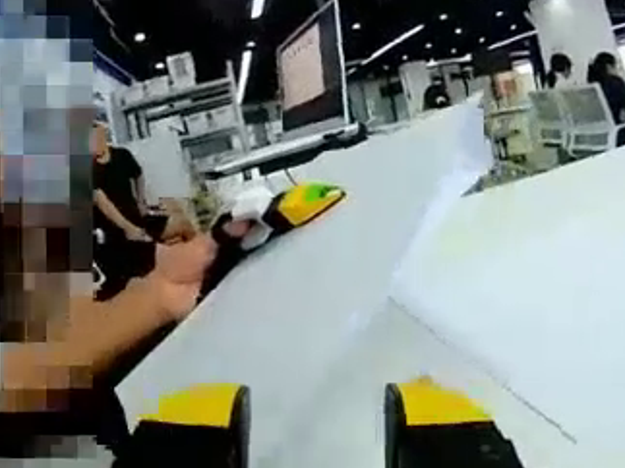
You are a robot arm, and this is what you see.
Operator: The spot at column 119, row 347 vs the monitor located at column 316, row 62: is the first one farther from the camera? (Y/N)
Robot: N
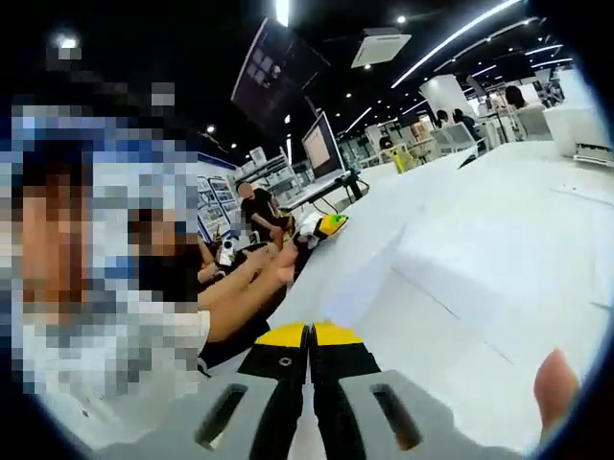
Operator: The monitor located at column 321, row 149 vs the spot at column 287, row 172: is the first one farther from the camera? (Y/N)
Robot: N
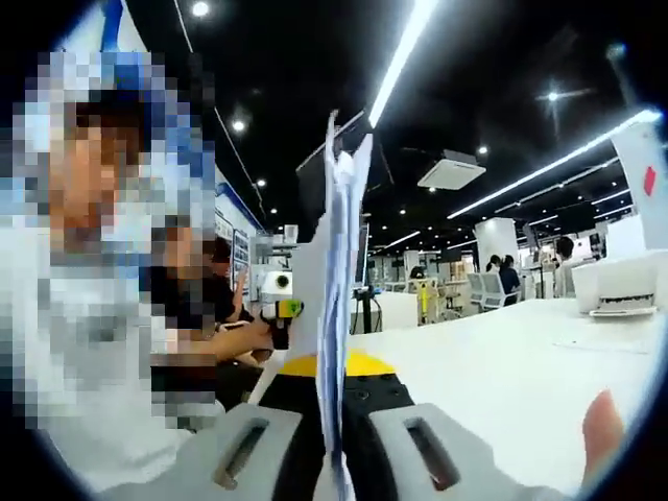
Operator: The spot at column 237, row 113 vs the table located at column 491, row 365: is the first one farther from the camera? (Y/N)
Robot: Y
